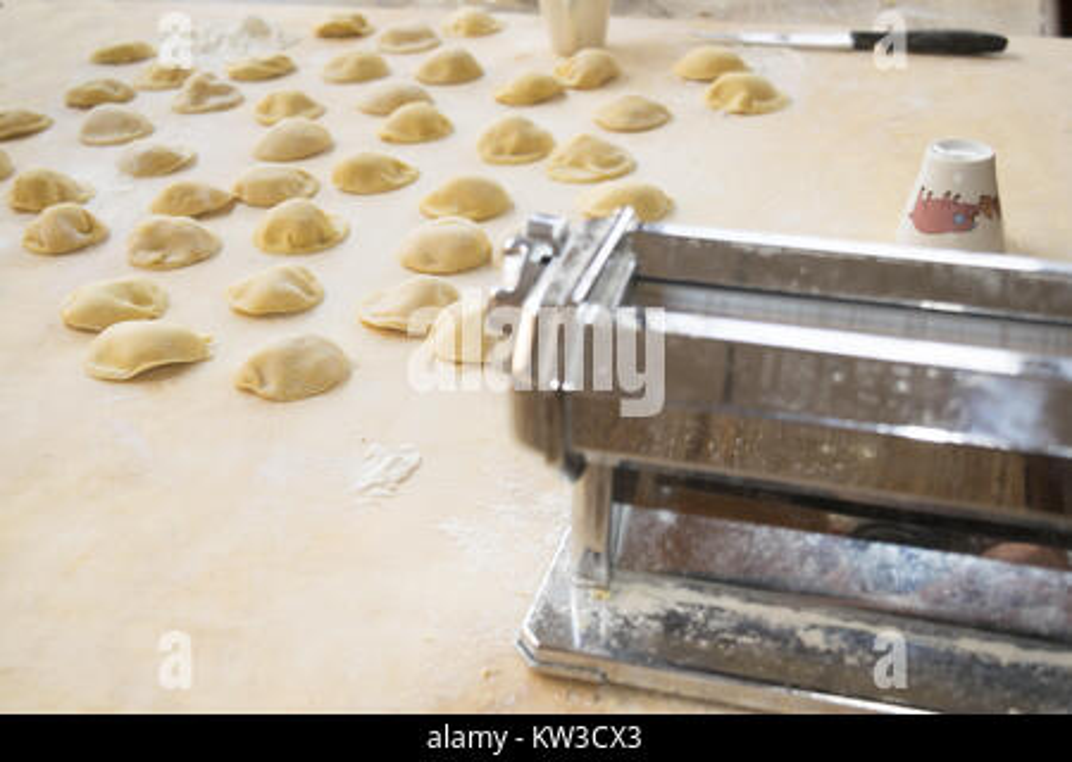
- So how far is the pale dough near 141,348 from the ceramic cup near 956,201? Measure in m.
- ~0.472 m
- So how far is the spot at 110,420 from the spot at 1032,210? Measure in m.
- ~0.591 m
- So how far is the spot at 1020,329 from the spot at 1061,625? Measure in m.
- ~0.126 m
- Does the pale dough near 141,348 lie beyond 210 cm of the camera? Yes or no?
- No
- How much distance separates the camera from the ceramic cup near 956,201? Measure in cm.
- I'd say 95.3 cm.
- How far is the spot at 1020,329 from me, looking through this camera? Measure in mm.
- 707 mm.
